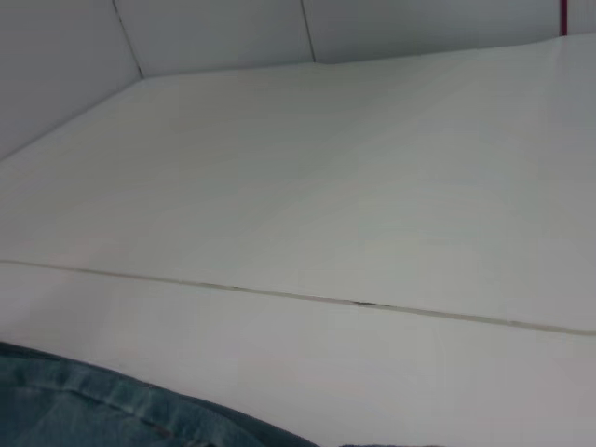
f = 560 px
What depth would a depth sensor at the camera report for the spot at (78, 217)? Roughly 25.6 in.
Compare the depth of the spot at (533, 60) and the spot at (452, 295); which is closer to the camera? The spot at (452, 295).
What is the distance between the camera and the spot at (291, 277)? Roughly 17.9 in.
Depth estimate for the spot at (505, 264), please. Roughly 16.1 in.
Range to the spot at (36, 160)? Roughly 33.8 in.
What's the camera's distance to the spot at (369, 62)? Roughly 35.7 in.
For the log: distance between the spot at (533, 60) and the spot at (291, 277)? Roughly 19.8 in.
